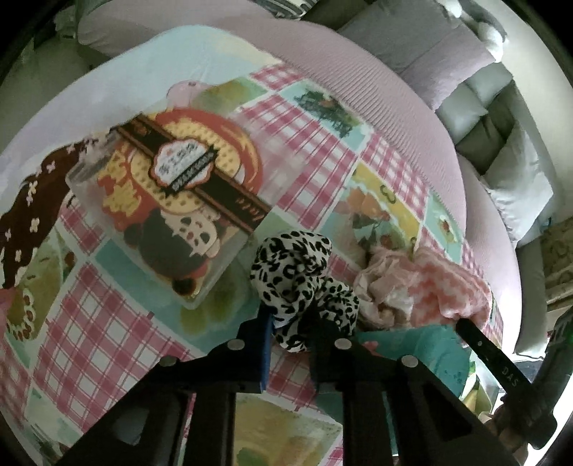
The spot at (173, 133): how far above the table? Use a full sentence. Measured up from the table, the spot at (173, 133) is at 59 millimetres.
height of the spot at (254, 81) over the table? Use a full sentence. Measured up from the table, the spot at (254, 81) is at 0 millimetres.
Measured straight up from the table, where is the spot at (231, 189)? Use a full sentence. Relative to the table, the height of the spot at (231, 189) is 59 millimetres.
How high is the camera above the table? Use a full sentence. The lens's height over the table is 145 millimetres.
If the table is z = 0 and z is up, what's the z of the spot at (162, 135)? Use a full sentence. Measured up from the table, the spot at (162, 135) is at 60 millimetres.
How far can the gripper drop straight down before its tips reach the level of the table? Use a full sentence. To bring its tips level with the table, the hand must descend 20 millimetres.
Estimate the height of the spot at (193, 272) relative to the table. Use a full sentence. Relative to the table, the height of the spot at (193, 272) is 55 millimetres.
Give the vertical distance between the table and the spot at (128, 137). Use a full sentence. The spot at (128, 137) is 59 millimetres above the table.
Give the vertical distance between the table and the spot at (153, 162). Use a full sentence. Relative to the table, the height of the spot at (153, 162) is 59 millimetres.
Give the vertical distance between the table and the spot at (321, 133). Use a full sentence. The spot at (321, 133) is 0 millimetres above the table.
